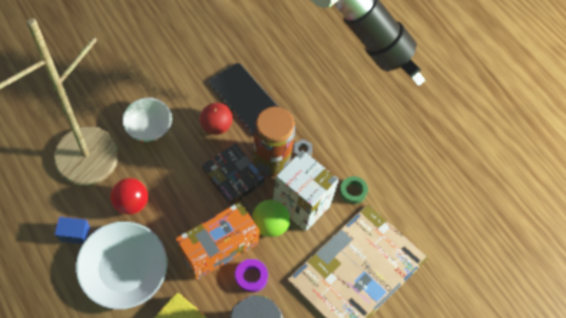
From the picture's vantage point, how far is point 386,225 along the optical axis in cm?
132.2

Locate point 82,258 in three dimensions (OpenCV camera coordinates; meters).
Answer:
(-0.350, 0.175, 1.244)

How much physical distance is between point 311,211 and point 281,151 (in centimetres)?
11.7

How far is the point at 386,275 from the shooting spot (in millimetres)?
1281

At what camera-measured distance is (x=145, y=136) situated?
1373 mm

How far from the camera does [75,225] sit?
4.116 ft

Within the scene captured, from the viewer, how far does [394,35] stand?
113.5 centimetres

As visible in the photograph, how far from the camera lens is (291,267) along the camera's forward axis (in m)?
1.29

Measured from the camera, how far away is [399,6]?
1.54m

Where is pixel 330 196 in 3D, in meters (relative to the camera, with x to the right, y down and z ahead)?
(0.081, 0.066, 1.282)

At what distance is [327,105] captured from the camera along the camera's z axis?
56.42 inches

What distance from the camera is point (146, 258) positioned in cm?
127.0

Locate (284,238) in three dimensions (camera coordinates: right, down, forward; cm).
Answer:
(0.2, 14.2, 130.9)
